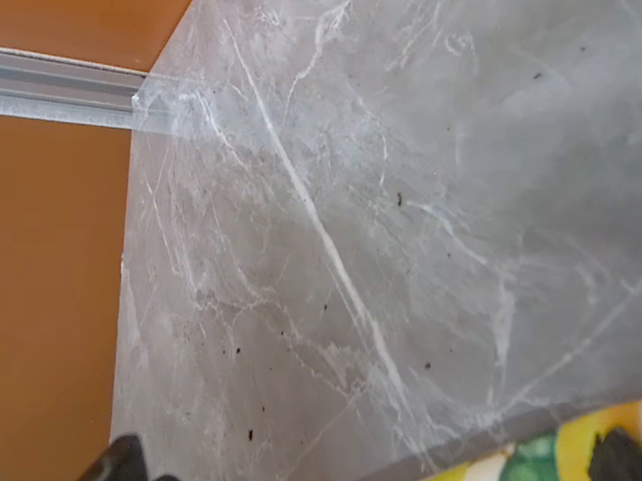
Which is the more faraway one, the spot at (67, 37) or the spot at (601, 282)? the spot at (67, 37)
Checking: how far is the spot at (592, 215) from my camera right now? 4.3 inches
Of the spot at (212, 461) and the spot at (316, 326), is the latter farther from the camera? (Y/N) N
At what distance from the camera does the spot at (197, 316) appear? 12.9 inches
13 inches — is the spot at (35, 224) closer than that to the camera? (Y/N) N
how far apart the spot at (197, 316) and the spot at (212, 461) 2.6 inches
